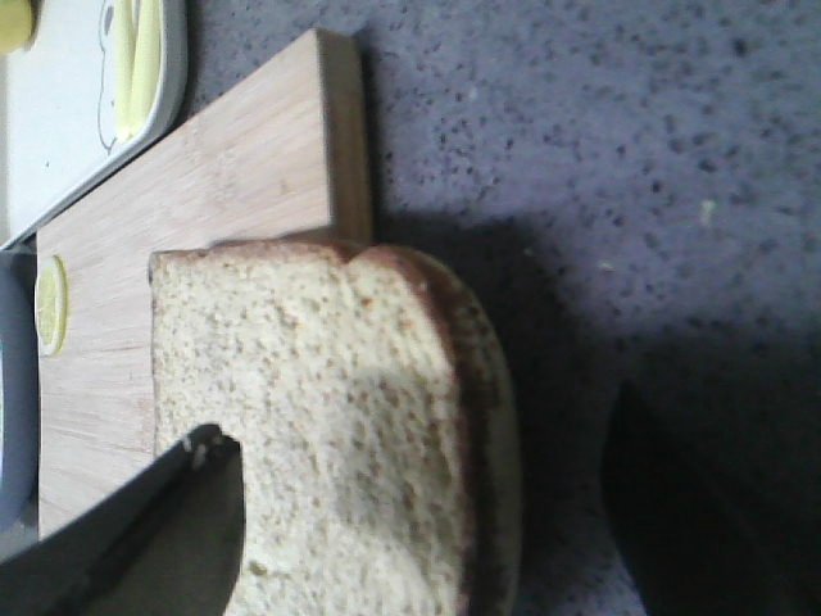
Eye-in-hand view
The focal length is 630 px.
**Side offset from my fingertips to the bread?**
left: 1.5 cm

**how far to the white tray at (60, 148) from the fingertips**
about 40.6 cm

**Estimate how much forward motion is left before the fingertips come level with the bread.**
about 2.7 cm

